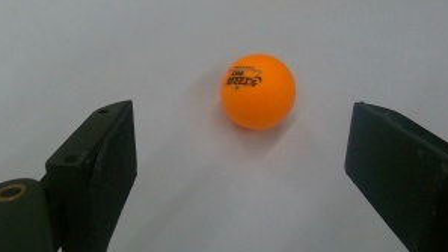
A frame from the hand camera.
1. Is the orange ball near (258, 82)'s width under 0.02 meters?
No.
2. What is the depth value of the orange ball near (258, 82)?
0.159 meters.
